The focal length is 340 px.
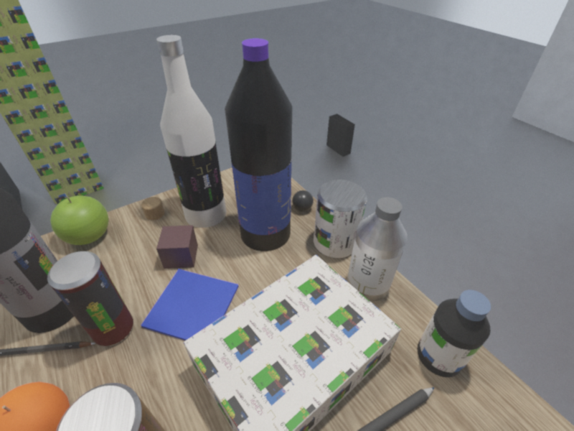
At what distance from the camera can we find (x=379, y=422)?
375 millimetres

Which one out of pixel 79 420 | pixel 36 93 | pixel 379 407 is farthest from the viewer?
pixel 36 93

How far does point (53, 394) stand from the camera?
35.6 centimetres

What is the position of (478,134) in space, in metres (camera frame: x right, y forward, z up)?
(1.286, 2.302, 0.543)

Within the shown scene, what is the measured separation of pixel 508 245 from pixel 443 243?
29.7 cm

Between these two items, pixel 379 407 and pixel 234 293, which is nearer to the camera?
pixel 379 407

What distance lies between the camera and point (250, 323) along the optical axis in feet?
1.34

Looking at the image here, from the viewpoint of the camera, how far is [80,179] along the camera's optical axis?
175.5 cm

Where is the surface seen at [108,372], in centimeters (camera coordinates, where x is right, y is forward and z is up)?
(-22.1, 42.5, -19.5)

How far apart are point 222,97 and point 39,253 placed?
2.52m

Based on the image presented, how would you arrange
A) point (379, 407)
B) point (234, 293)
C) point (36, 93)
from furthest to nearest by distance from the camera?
point (36, 93) > point (234, 293) > point (379, 407)

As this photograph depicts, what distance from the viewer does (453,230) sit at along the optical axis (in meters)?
1.63

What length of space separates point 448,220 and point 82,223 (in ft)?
5.26

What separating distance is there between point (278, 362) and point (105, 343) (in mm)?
233

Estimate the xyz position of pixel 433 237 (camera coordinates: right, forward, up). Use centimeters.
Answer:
(68.6, 160.1, -10.2)

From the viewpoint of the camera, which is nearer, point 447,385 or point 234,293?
point 447,385

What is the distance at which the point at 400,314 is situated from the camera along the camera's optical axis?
48.6 cm

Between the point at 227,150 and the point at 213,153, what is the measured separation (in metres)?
1.66

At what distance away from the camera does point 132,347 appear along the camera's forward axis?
0.45m

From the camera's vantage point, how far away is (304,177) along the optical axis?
6.378 ft

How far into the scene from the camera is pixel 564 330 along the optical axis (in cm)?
125.7

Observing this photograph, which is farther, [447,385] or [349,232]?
[349,232]

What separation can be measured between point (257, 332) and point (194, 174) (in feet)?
0.87
